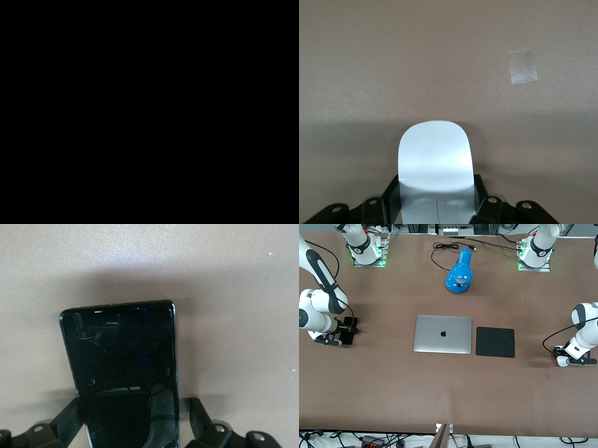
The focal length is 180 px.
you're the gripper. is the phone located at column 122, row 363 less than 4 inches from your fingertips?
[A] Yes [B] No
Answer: A
